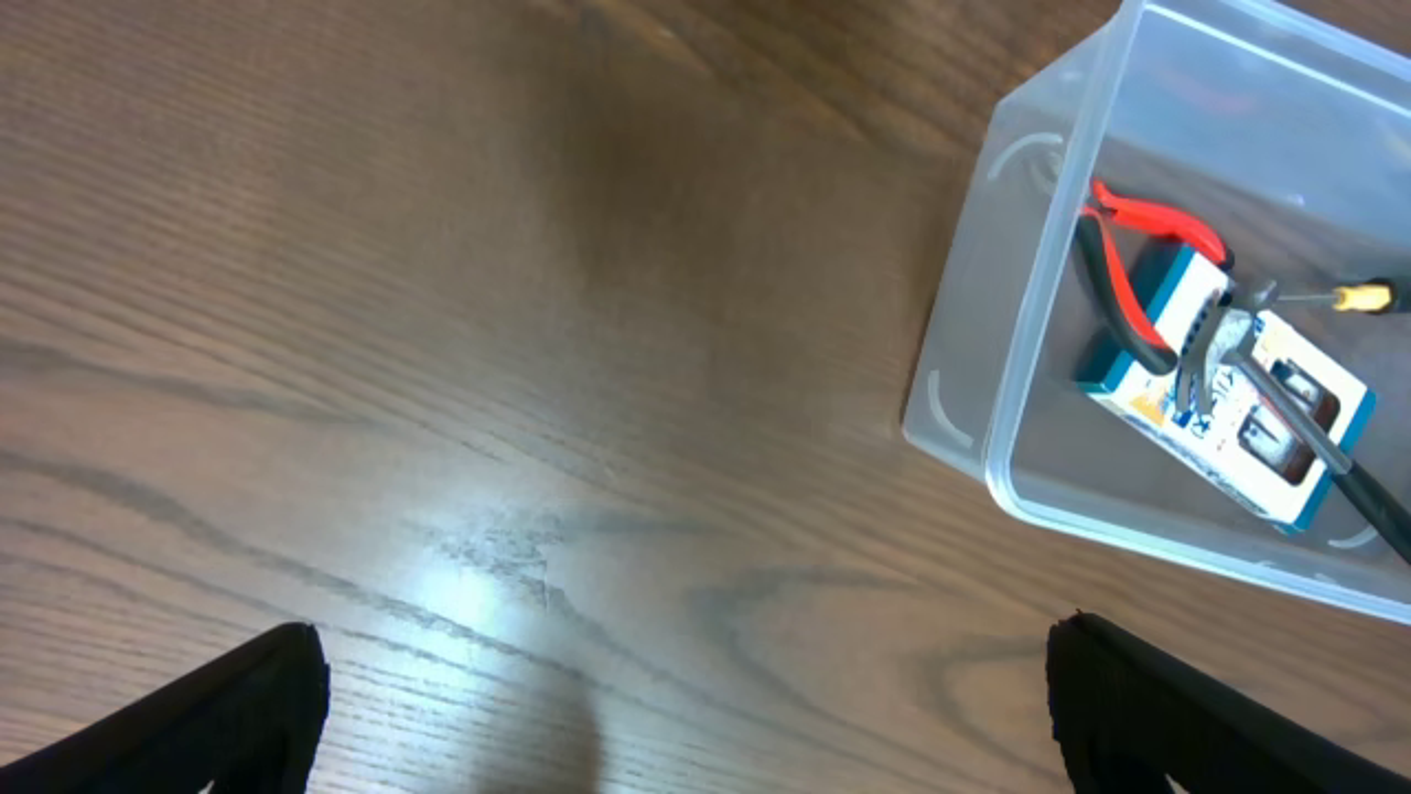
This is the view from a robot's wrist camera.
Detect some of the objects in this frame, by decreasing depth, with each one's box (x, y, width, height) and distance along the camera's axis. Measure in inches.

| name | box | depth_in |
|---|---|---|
| blue and white box | [1078, 245, 298, 289] | 12.9 |
| red pliers | [1074, 179, 161, 196] | 12.1 |
| clear plastic bin | [904, 0, 507, 622] | 11.6 |

